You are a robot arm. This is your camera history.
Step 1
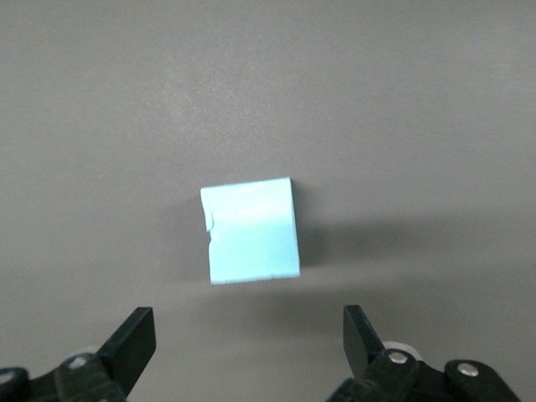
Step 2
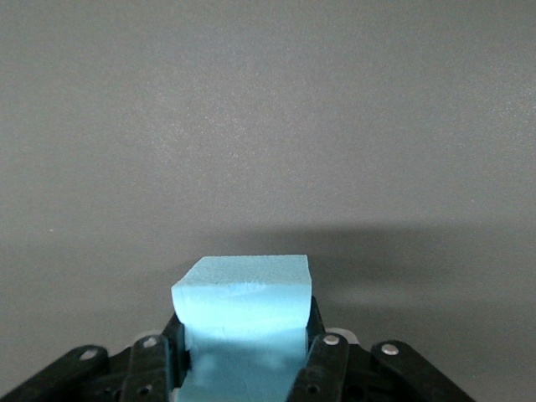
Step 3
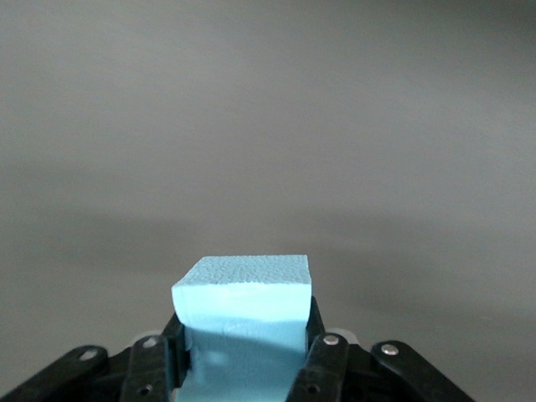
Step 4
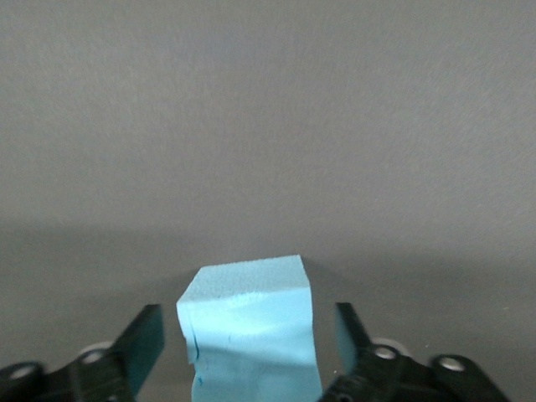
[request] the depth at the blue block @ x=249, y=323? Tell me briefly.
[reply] From the lens, the blue block @ x=249, y=323 is about 13.8cm away.
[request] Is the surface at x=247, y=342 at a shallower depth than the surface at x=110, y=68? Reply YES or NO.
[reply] YES
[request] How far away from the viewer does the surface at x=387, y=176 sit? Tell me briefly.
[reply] The surface at x=387, y=176 is at a depth of 18.8cm.
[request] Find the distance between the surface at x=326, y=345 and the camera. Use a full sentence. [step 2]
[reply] In camera coordinates, the surface at x=326, y=345 has a depth of 11.3cm.
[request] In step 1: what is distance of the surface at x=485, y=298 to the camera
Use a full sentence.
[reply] The range from the camera to the surface at x=485, y=298 is 25.9cm.
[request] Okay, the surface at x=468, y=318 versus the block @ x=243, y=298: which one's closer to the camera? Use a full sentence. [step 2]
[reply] Checking the surface at x=468, y=318 against the block @ x=243, y=298, the one with less depth is the block @ x=243, y=298.
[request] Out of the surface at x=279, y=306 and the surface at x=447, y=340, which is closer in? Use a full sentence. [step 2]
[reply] Measured from the camera, the closer of the surface at x=279, y=306 and the surface at x=447, y=340 is the surface at x=279, y=306.
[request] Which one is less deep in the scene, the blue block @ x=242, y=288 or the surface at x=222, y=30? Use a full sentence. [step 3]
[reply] Between the blue block @ x=242, y=288 and the surface at x=222, y=30, the one closer to the camera is the blue block @ x=242, y=288.
